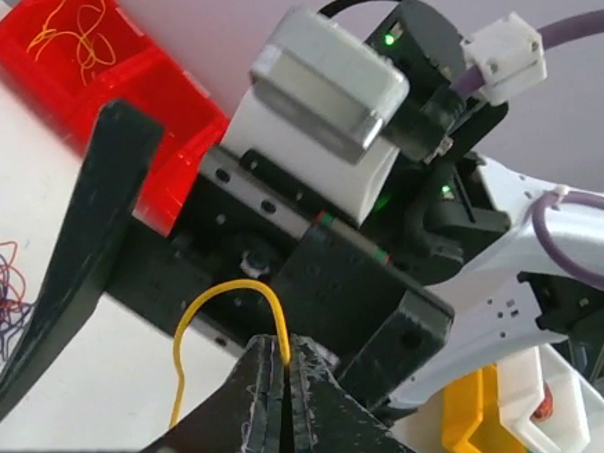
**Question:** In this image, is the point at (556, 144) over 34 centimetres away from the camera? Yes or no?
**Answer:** Yes.

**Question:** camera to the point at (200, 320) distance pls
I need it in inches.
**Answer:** 9.9 inches.

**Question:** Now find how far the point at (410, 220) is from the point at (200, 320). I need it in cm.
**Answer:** 11.0 centimetres.

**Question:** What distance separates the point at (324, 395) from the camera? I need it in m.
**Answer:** 0.098 metres.

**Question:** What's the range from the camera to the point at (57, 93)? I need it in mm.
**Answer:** 686 millimetres.

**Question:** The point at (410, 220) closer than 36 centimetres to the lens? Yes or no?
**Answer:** Yes.

